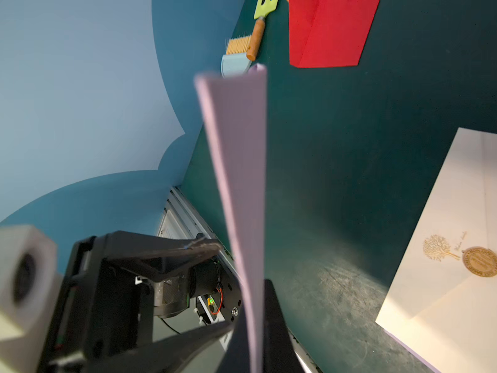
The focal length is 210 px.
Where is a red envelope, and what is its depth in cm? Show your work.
Pixel: (330, 25)
Endpoints: (289, 33), (367, 33)
Apparent span = 367 − 289 = 78 px
True span ≈ 13.8 cm
Depth = focal length × true span / apparent span = 210 × 13.8 / 78 = 37.2 cm
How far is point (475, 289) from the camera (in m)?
0.200
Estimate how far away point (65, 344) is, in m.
0.111
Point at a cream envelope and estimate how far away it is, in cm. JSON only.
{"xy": [471, 321], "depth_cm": 19.9}
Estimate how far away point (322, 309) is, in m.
0.296
